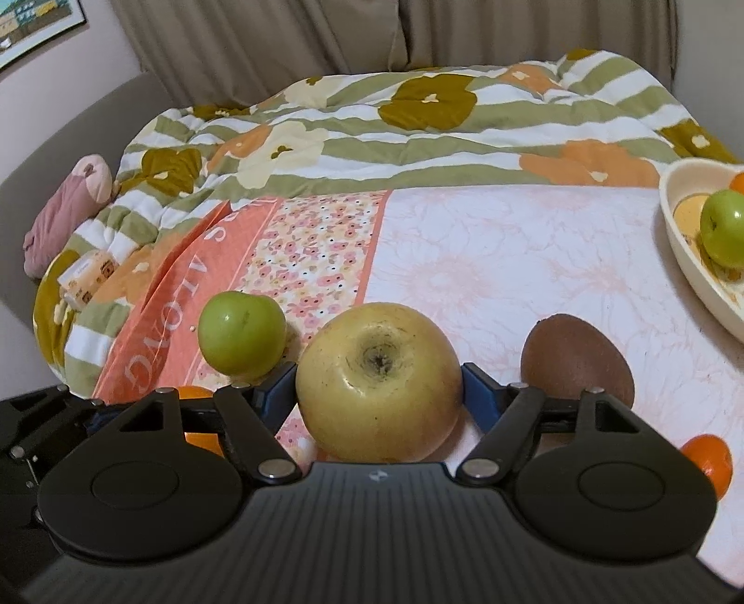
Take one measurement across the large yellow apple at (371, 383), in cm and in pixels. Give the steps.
Real size ≈ 6.0 cm
Opposite edges: (295, 388), (462, 378)
Size in pixels = √((462 - 295)² + (388 - 378)²) = 167 px
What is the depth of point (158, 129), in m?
0.949
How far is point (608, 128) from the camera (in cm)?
54.9
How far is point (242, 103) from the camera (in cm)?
125.6
